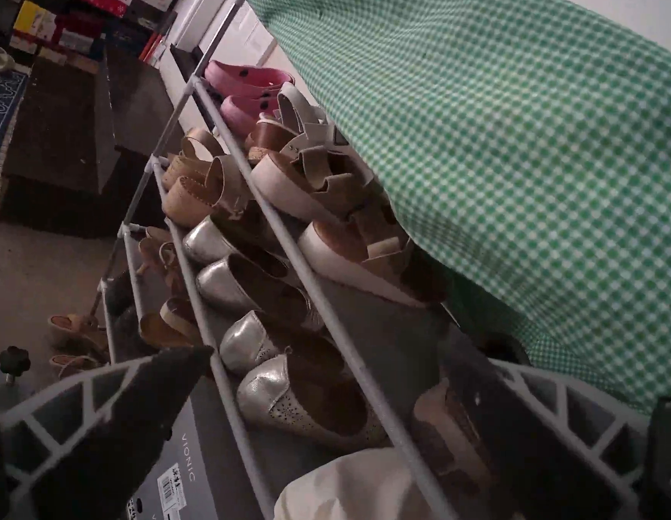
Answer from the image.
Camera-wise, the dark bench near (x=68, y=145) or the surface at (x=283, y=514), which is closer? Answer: The surface at (x=283, y=514)
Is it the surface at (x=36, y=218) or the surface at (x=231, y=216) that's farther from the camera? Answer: The surface at (x=36, y=218)
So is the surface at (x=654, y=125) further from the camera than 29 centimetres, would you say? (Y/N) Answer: N
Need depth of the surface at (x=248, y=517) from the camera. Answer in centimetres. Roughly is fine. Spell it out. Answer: Thirty-five centimetres
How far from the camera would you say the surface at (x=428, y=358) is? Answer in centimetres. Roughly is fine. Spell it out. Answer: Thirty-nine centimetres
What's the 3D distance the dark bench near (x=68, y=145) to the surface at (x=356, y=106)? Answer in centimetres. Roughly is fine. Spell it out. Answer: One hundred twenty-eight centimetres
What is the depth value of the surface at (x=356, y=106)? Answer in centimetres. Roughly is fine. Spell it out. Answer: Twenty-six centimetres
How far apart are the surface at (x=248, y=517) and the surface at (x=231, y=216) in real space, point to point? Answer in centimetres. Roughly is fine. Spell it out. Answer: Forty centimetres
